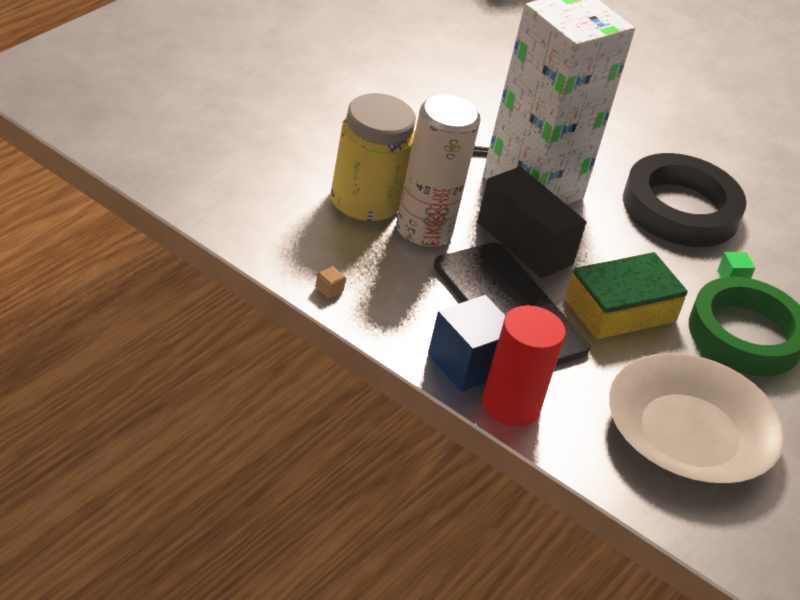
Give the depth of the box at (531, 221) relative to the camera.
1.43 metres or so.
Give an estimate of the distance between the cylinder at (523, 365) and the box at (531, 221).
I'd say 0.21 metres.
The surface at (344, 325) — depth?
1.35 metres from the camera.
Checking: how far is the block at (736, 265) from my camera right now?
It's roughly 1.47 metres from the lens.
